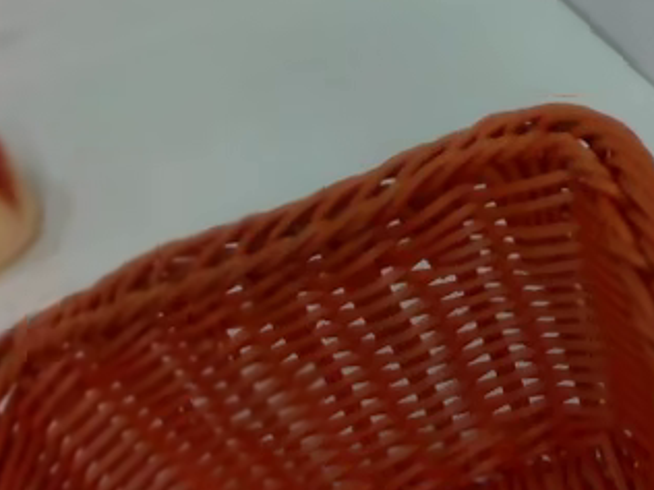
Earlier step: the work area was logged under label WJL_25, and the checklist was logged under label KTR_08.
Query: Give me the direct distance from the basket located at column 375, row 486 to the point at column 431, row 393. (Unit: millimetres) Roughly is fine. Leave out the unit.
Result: 34
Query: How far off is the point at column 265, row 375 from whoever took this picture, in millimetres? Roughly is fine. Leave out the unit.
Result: 341
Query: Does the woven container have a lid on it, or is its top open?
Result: Its top is open, with no lid on it.
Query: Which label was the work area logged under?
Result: WJL_25
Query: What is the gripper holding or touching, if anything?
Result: No gripper fingers are visible, and nothing in view appears to be held.
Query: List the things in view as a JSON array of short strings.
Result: ["reddish-orange woven basket", "pale surface", "blurry beige and red object at the left edge"]
